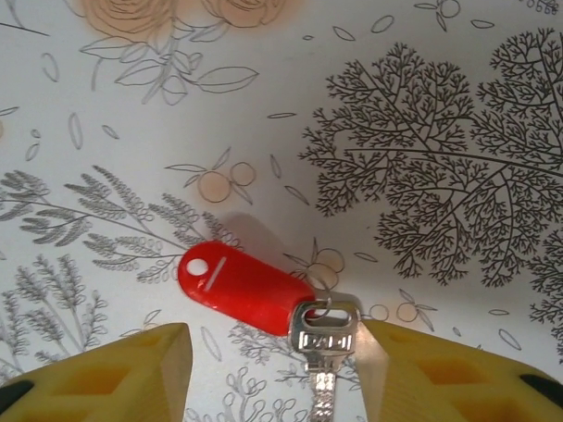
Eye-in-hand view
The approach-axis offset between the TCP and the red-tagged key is twenty-six millimetres.
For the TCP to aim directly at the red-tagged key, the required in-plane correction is seventeen millimetres to the left and zero millimetres up.
